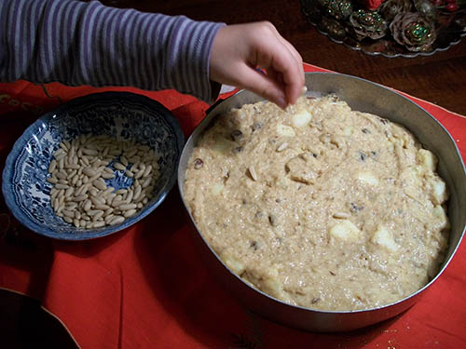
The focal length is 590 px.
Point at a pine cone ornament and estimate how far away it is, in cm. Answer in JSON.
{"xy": [413, 32], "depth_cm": 57.8}
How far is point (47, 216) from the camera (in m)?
0.42
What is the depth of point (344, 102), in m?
0.46
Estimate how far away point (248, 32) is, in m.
0.39
